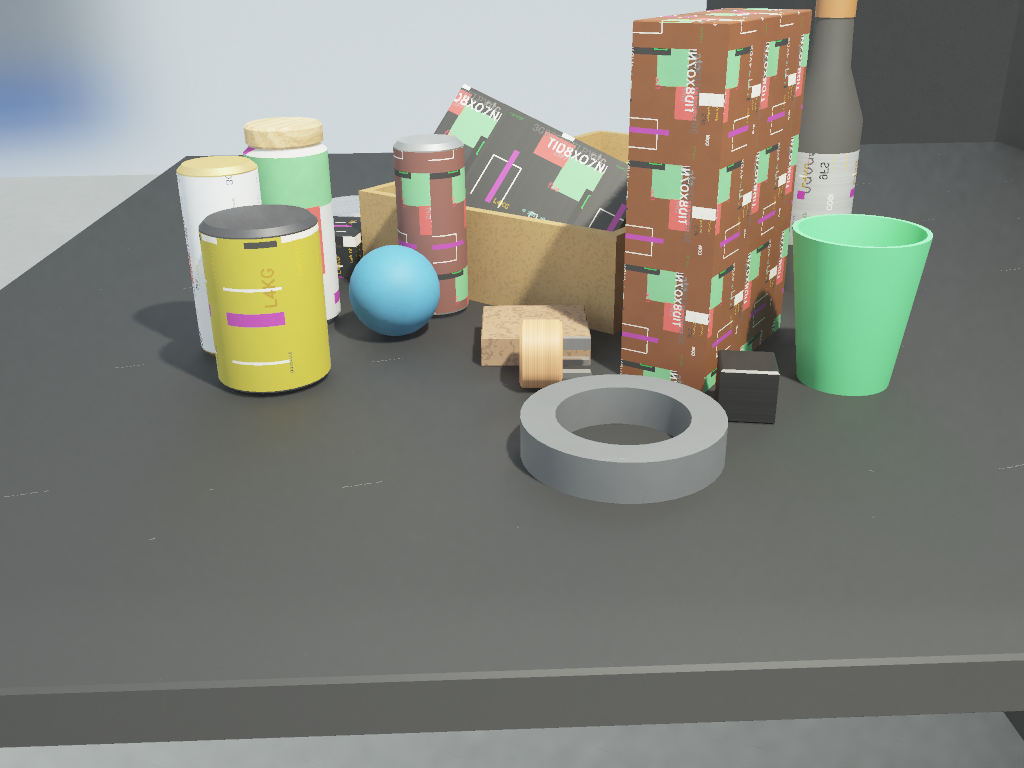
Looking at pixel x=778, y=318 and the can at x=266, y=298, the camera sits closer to the can at x=266, y=298.
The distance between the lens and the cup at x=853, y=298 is 60.4 centimeters.
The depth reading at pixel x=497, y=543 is 48.2 centimeters.
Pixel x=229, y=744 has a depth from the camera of 144.1 centimeters.
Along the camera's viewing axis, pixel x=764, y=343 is 72.3 centimeters out.
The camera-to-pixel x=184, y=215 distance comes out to 67.2 centimeters.
